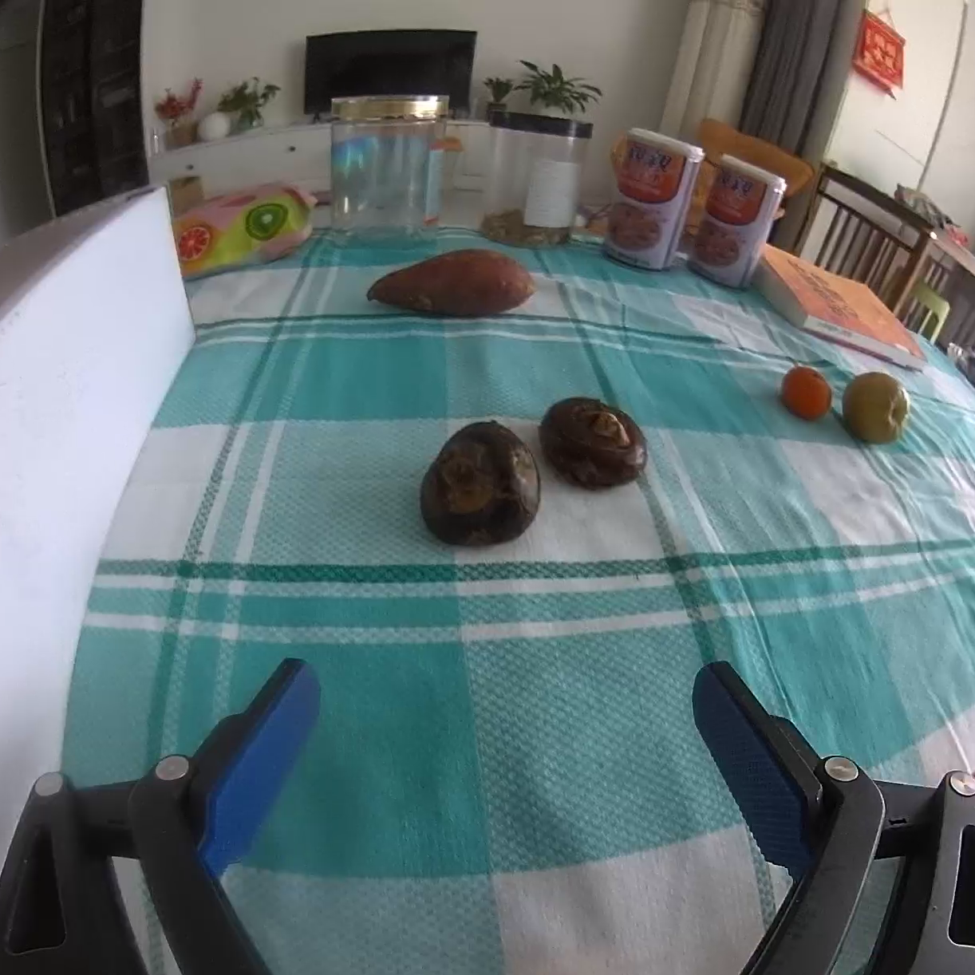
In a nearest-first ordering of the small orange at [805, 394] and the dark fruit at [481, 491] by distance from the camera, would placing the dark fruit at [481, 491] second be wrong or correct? wrong
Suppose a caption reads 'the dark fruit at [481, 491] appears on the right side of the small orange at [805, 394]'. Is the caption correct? no
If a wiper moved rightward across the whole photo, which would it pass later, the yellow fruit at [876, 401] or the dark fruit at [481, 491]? the yellow fruit
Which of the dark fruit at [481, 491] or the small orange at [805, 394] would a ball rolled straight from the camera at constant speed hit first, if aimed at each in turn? the dark fruit
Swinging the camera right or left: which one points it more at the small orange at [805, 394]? right
